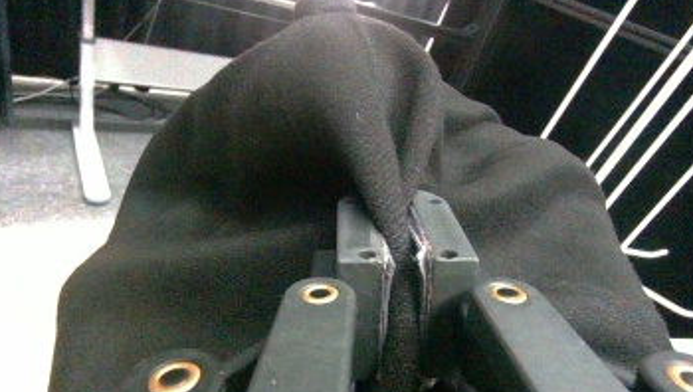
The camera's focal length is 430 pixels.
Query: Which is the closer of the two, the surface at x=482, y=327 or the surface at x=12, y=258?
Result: The surface at x=482, y=327.
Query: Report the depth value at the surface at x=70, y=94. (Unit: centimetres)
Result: 184.8 centimeters.
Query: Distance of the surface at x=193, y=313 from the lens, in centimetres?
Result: 11.0 centimeters.
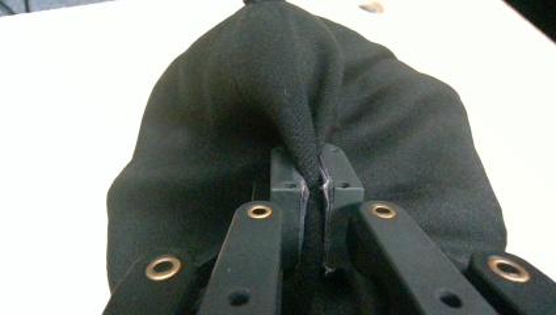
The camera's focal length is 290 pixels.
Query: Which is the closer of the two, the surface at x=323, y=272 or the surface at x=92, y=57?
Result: The surface at x=323, y=272.
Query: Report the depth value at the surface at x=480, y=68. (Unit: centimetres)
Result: 38.4 centimeters.
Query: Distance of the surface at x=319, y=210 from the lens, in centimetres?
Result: 8.7 centimeters.
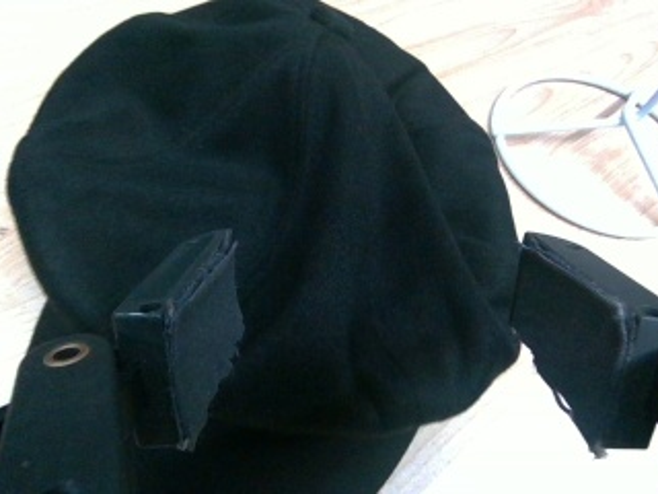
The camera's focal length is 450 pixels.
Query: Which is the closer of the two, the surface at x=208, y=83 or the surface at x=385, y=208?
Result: The surface at x=385, y=208.
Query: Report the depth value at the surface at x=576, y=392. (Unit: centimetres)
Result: 7.9 centimeters.
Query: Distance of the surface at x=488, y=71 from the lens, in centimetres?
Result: 31.5 centimeters.
